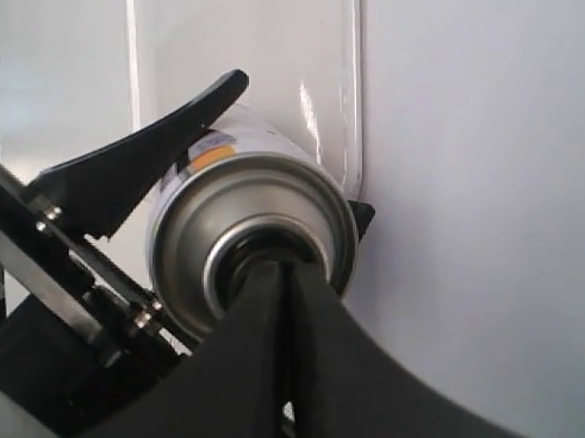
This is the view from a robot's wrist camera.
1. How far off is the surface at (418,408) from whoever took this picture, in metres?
0.068 m.
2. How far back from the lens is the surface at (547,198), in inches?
7.4 in.
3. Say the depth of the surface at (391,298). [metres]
0.245 m.
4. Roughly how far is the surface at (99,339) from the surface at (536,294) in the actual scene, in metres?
0.139 m.
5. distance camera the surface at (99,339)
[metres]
0.178 m.
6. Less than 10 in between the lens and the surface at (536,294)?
Yep.
